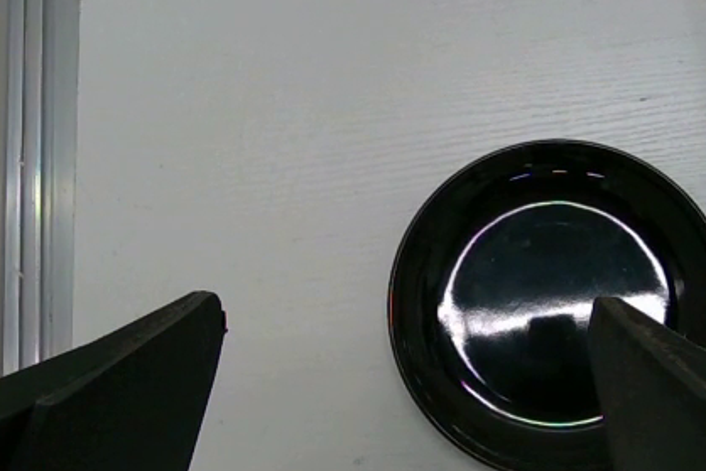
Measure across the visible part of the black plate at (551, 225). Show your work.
Physical size ≈ 15.0 cm
Edges: (434, 424), (671, 181)
Apparent size = √((671 − 434)² + (424 − 181)²) = 339 px
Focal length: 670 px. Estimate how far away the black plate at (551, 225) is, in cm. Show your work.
Depth = focal length × physical size ÷ apparent size = 670 × 15.0 ÷ 339 = 29.6 cm
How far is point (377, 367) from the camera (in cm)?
31.9
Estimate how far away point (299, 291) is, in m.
0.331
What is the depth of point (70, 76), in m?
0.400
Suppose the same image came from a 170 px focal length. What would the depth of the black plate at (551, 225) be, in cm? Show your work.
Depth = focal length × physical size ÷ apparent size = 170 × 15.0 ÷ 339 = 7.5 cm
